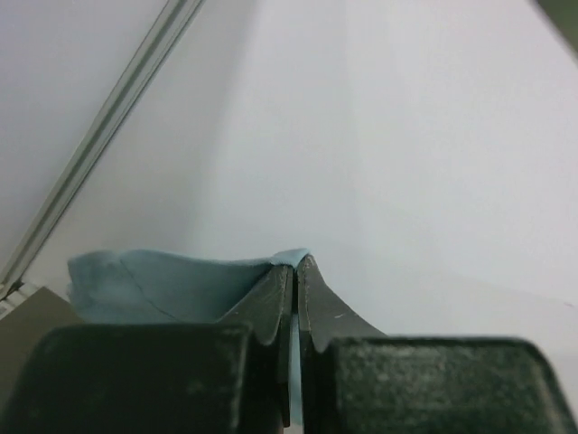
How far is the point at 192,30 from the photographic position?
51.7 cm

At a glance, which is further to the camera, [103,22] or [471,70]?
[471,70]

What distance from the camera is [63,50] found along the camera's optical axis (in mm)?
380

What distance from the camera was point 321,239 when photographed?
2.112 feet

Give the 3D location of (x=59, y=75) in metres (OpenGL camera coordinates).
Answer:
(-0.271, 0.164, -0.403)

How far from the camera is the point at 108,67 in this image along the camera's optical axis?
1.570ft

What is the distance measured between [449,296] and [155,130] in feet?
2.005

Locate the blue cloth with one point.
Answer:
[163, 285]

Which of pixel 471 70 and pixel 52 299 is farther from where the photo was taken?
pixel 52 299

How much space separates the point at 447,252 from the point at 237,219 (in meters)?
0.384

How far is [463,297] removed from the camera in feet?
2.205

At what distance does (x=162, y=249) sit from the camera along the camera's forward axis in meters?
0.680

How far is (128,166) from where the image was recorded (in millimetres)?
615

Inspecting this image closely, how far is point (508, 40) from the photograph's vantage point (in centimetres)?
48.2

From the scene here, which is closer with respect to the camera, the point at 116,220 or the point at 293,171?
the point at 293,171

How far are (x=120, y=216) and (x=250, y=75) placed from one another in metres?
0.357

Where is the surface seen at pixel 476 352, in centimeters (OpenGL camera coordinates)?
(1.7, -1.2, -3.2)

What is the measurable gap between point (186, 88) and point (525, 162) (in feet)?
1.798
